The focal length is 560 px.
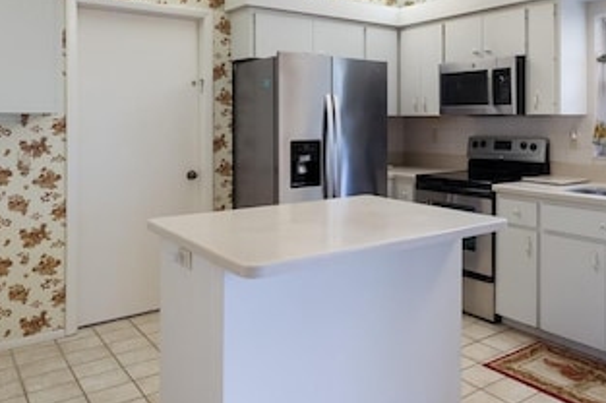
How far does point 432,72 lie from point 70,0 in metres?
2.49

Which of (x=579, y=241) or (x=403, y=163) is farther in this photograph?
(x=403, y=163)

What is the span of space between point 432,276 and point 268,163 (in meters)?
1.74

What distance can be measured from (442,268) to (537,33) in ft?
6.32

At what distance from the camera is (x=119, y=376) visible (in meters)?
3.37

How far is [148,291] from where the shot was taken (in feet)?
14.2

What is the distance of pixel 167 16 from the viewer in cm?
406

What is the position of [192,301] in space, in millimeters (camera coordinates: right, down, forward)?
(-364, 339, 2195)

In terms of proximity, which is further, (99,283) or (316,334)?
(99,283)

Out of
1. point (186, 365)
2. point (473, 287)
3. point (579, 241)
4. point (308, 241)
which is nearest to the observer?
point (308, 241)

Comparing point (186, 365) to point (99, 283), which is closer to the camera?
point (186, 365)

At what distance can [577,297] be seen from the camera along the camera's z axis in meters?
2.95

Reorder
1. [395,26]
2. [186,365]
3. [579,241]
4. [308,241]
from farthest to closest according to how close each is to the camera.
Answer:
[395,26], [579,241], [186,365], [308,241]

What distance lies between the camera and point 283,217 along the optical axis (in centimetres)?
244

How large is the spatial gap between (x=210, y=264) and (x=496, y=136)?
2817 millimetres

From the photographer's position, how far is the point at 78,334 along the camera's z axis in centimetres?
406

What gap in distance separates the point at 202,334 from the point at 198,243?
0.35 m

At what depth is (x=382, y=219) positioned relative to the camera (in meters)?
2.30

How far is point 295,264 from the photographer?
170 cm

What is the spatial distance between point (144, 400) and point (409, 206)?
158 centimetres

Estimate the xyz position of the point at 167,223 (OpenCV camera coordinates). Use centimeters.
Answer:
(-50, 7, 237)

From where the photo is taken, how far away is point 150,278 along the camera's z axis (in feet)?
14.2

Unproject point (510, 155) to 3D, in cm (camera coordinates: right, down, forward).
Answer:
(155, -33, 397)
